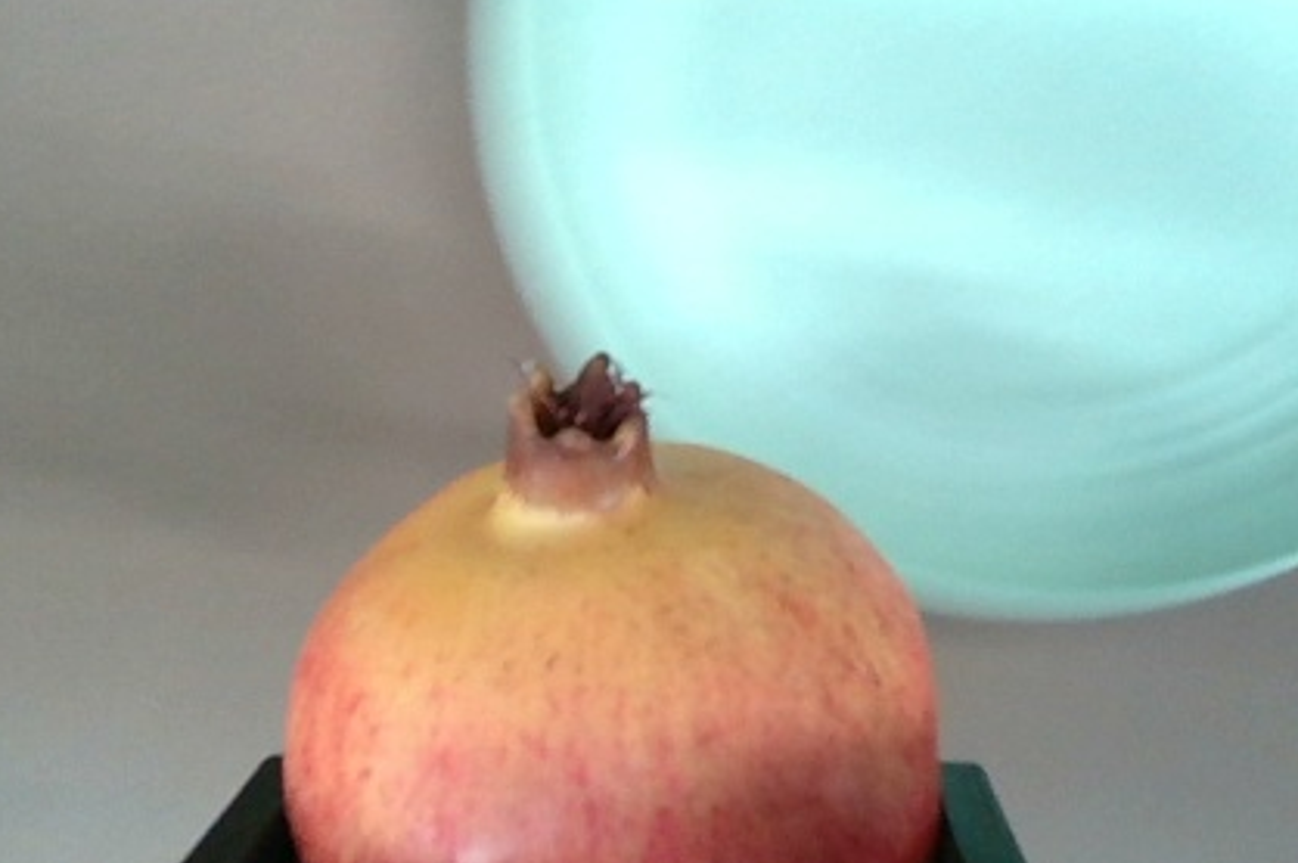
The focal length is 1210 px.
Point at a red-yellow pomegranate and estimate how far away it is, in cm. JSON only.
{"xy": [613, 743], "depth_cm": 11.8}
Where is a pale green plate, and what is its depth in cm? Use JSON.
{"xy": [1088, 82], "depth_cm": 23.4}
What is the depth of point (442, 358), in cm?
25.6
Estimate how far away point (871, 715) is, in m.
0.128
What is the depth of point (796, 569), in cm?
13.3
